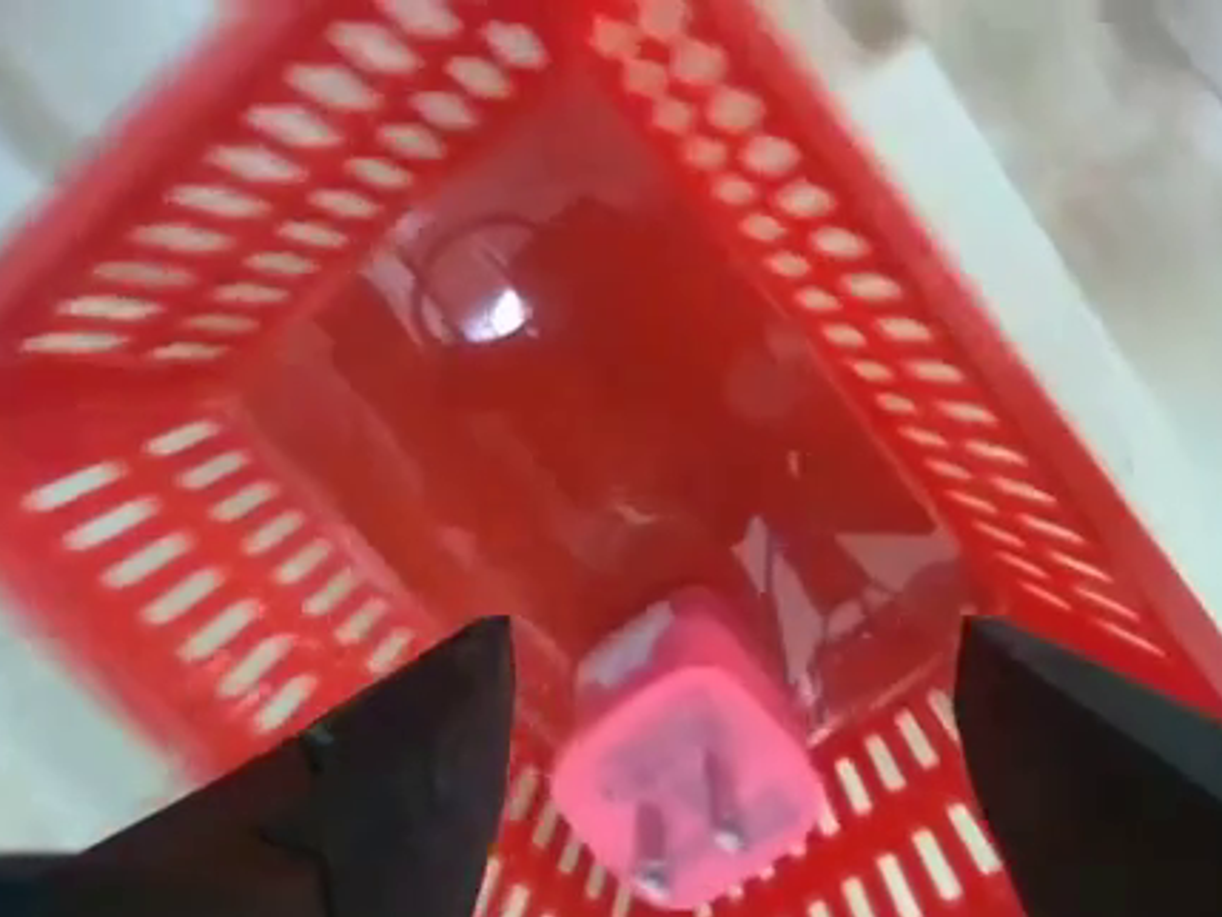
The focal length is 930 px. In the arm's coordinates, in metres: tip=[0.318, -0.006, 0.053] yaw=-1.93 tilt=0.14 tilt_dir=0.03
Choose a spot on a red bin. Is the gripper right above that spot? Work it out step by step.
Red bin: pixel (98, 499)
Where the gripper would land: (741, 530)
Error right in the image ≈ -0.092 m
Error up in the image ≈ 0.014 m
Image right, in the arm's axes = (cos(yaw), sin(yaw)) = (cos(-1.93), sin(-1.93)) = (-0.352, -0.936)
Image up, in the arm's axes = (-sin(yaw), cos(yaw)) = (0.936, -0.352)
Move = error right * image right + error up * image up = -0.092 * (-0.352, -0.936) + 0.014 * (0.936, -0.352) = (0.045, 0.081) m
Target = tip + move = (0.318, -0.006) + (0.045, 0.081) = (0.363, 0.075) m
Distance to move = sqrt(0.045^2 + 0.081^2) = 0.093 m
Lined up (within 0.02 m)? 0.093 >= 0.02, so no
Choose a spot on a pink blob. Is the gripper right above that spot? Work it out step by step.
Pink blob: pixel (690, 770)
Where the gripper would land: (741, 530)
Error right in the image ≈ -0.007 m
Error up in the image ≈ -0.028 m
Image right, in the arm's axes = (cos(yaw), sin(yaw)) = (cos(-1.93), sin(-1.93)) = (-0.352, -0.936)
Image up, in the arm's axes = (-sin(yaw), cos(yaw)) = (0.936, -0.352)
Move = error right * image right + error up * image up = -0.007 * (-0.352, -0.936) + (-0.028) * (0.936, -0.352) = (-0.024, 0.016) m
Target = tip + move = (0.318, -0.006) + (-0.024, 0.016) = (0.294, 0.010) m
Distance to move = sqrt((-0.024)^2 + 0.016^2) = 0.029 m
Lined up (within 0.02 m)? 0.029 >= 0.02, so no
